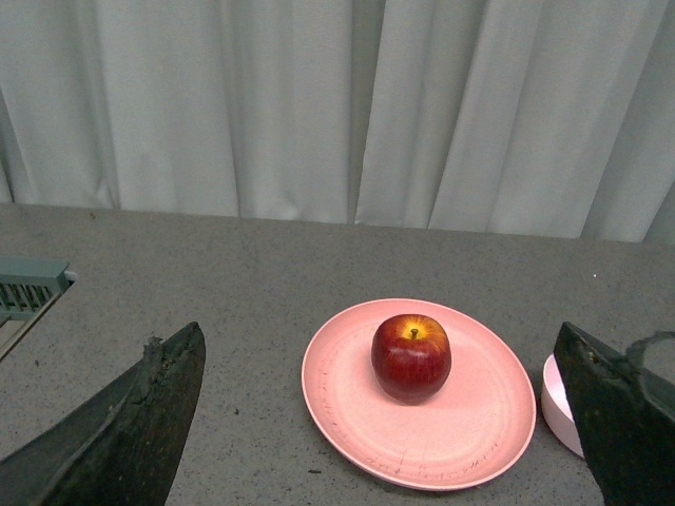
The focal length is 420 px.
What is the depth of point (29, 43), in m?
0.584
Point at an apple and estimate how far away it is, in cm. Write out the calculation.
Position in the image: (411, 357)
Opposite edges: (411, 314), (411, 403)
Size in the image = 403 - 314 = 89 px
True size ≈ 8.4 cm
Depth = focal length · true size / size in the image = 420 · 8.4 / 89 = 39.6 cm
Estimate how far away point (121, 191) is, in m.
0.714
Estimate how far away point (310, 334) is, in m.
0.498
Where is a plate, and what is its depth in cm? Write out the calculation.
Position in the image: (454, 442)
Opposite edges: (311, 340), (525, 447)
Size in the image = √((525 - 311)² + (447 - 340)²) = 239 px
True size ≈ 22.3 cm
Depth = focal length · true size / size in the image = 420 · 22.3 / 239 = 39.2 cm
